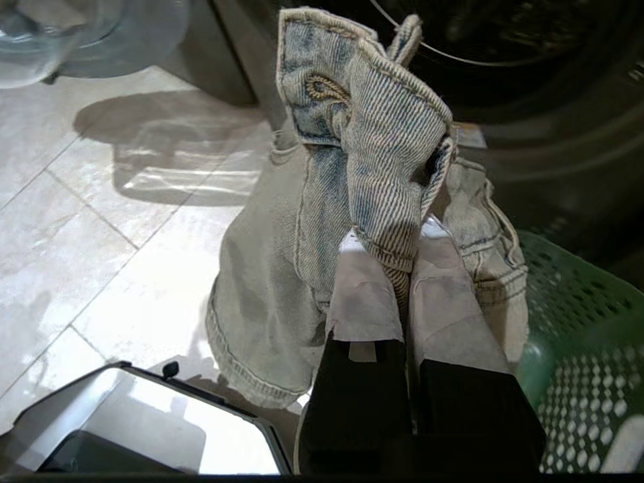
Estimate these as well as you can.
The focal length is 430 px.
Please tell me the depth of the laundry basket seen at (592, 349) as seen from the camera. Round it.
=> 65 centimetres.
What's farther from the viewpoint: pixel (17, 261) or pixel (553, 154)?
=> Pixel (17, 261).
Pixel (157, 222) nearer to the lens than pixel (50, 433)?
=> No.
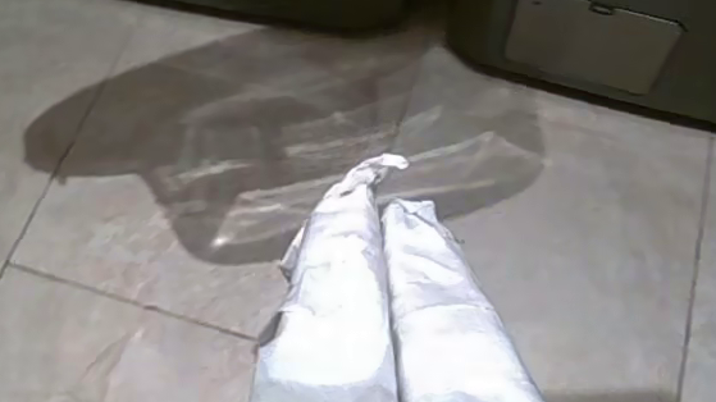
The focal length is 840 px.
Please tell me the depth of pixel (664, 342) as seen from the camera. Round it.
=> 83 centimetres.
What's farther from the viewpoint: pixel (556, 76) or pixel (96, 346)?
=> Pixel (556, 76).
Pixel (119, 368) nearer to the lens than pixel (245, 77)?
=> Yes.
